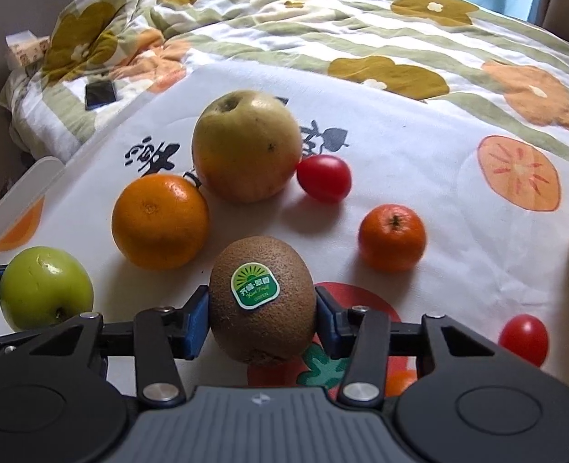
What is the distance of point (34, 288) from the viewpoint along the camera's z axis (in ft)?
0.418

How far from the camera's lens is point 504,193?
0.214m

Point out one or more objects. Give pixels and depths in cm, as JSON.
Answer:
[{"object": "small mandarin", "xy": [391, 237], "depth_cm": 17.4}, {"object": "yellow-green pear", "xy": [246, 146], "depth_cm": 18.8}, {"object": "brown kiwi", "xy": [263, 300], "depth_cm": 12.1}]

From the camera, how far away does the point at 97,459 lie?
37 mm

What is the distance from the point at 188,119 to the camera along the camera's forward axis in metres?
0.287

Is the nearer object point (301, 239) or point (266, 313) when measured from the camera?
point (266, 313)

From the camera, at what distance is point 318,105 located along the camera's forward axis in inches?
11.16

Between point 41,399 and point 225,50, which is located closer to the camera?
point 41,399

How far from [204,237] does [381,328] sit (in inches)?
5.12

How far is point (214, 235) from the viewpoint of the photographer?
0.701ft

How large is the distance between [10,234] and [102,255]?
96 millimetres

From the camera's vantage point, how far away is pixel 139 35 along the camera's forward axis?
0.781m

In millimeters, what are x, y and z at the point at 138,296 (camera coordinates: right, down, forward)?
(-88, 41, 193)

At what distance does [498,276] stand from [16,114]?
1.096 meters

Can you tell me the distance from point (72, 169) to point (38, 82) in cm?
81.1

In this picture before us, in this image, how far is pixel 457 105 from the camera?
542 mm

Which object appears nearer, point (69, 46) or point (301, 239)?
point (301, 239)

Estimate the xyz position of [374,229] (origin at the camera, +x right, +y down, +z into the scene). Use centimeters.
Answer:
(4.8, -0.1, 17.9)
